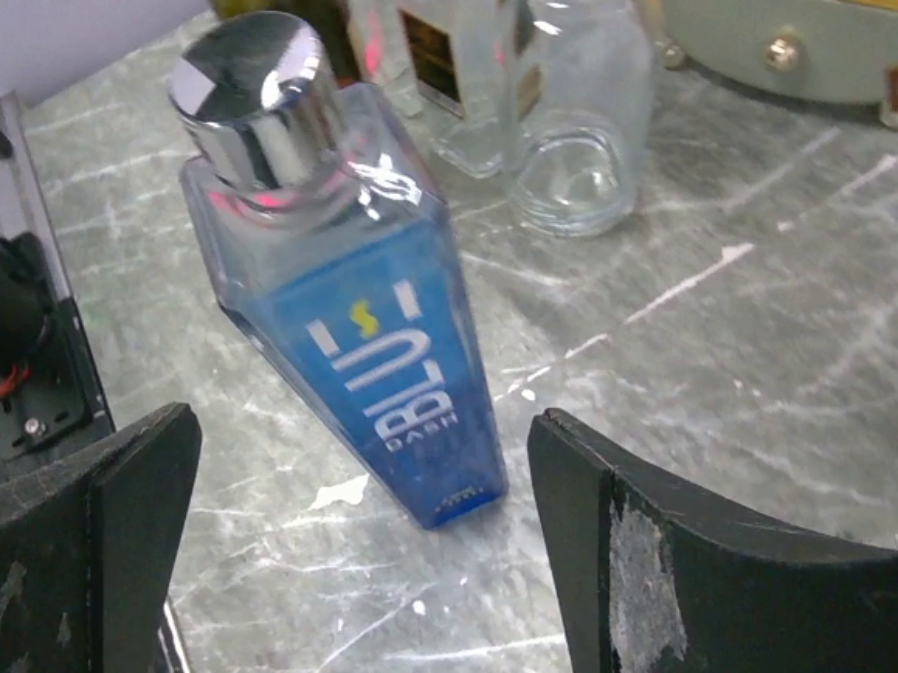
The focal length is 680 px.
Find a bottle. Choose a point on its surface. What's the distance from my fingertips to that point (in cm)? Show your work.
Where the fingertips would meet: pixel (363, 422), depth ≈ 14.9 cm
Bottle: pixel (320, 217), depth ≈ 15.6 cm
Forward = object depth − fingertip depth = 15.6 − 14.9 = 0.7 cm
Right of the fingertips ≈ -1.0 cm
Down from the fingertips ≈ -4.6 cm
Straight-line distance = √(forward² + right² + down²) = √(0.7² + (-1.0)² + (-4.6)²) = 4.8 cm
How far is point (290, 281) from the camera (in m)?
0.159
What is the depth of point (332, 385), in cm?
19.9
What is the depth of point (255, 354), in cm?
47.7
